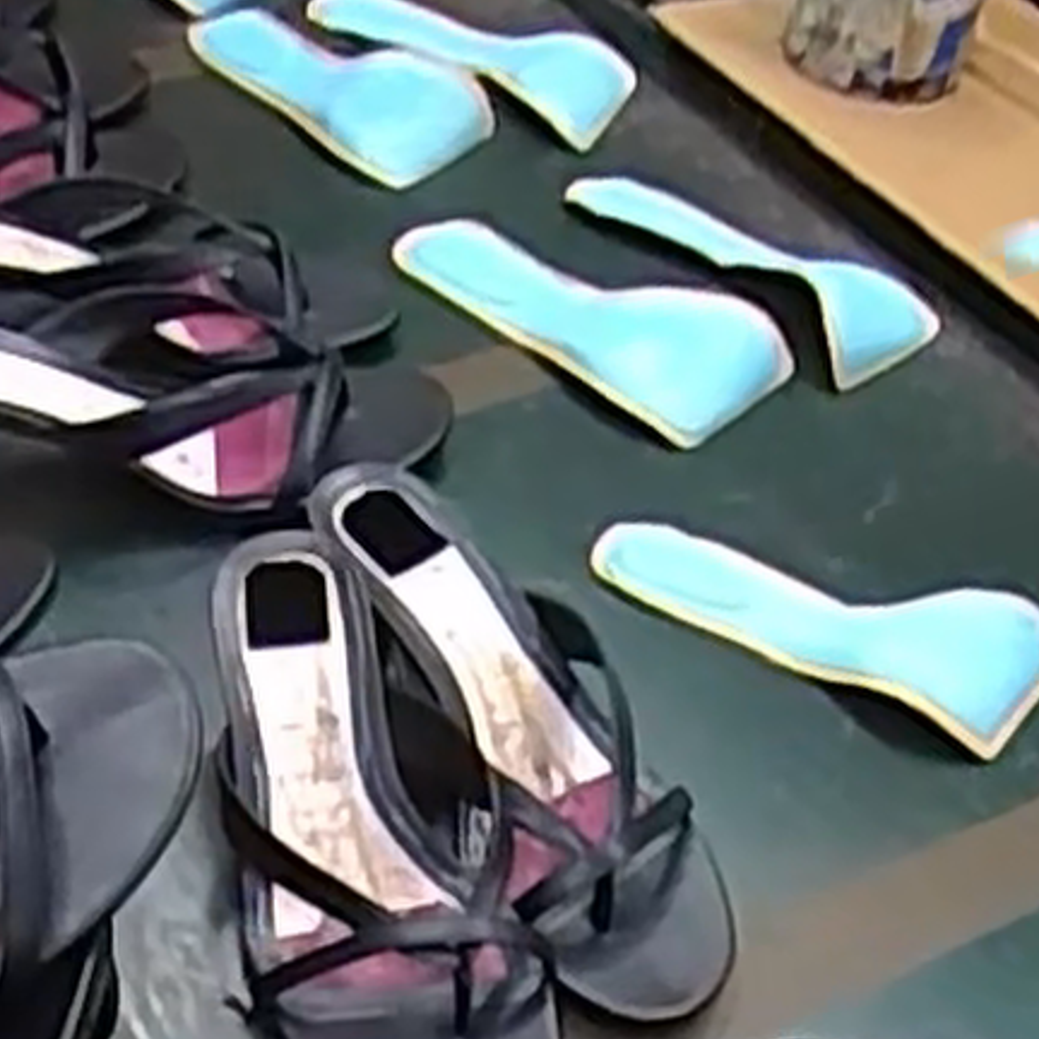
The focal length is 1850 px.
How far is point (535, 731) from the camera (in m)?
0.643
